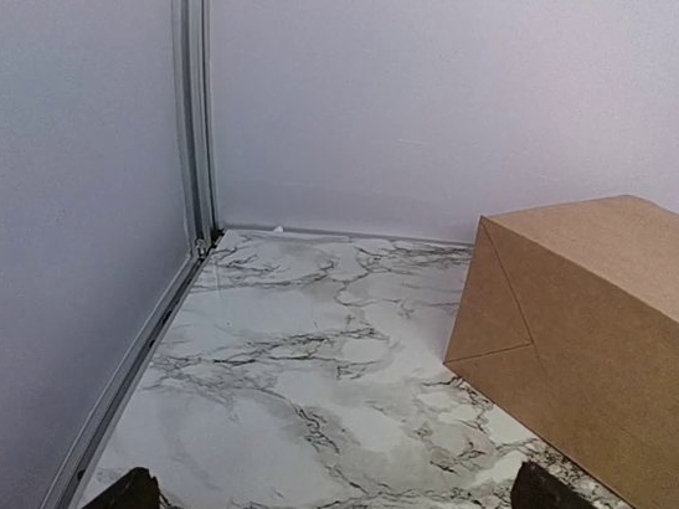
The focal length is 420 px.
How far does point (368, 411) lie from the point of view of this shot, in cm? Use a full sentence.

From the lens, point (368, 411) is about 25.8 cm away.

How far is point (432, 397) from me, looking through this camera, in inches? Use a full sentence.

Looking through the camera, point (432, 397) is about 10.6 in away.

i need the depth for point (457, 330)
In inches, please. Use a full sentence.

The range from the camera to point (457, 330) is 11.0 in.

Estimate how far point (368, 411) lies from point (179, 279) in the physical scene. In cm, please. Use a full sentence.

In the real scene, point (179, 279) and point (368, 411) are separated by 28.1 cm, point to point.

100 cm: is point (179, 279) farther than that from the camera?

no

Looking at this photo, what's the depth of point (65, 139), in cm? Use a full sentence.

From where the picture was taken, point (65, 139) is about 24.3 cm away.

